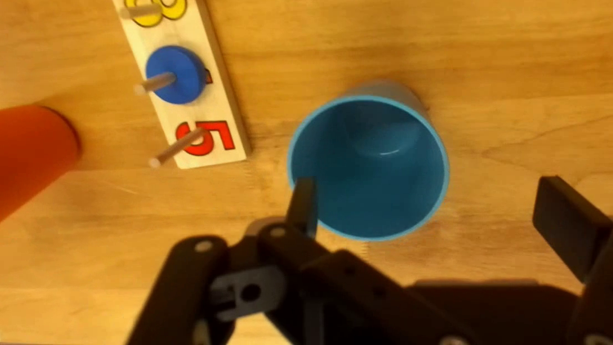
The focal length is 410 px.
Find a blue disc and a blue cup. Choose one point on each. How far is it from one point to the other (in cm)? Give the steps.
Blue disc: pixel (170, 59), depth ≈ 25.5 cm
Blue cup: pixel (366, 148), depth ≈ 28.0 cm
Gap across the image ≈ 13.5 cm
Depth gap = 28.0 - 25.5 = 2.5 cm
Straight-line distance = sqrt(gap across the image^2 + depth gap^2) = sqrt(13.5^2 + 2.5^2) = 13.7 cm
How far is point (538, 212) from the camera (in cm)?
16.0
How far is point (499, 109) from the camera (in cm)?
25.8
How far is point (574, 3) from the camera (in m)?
0.230
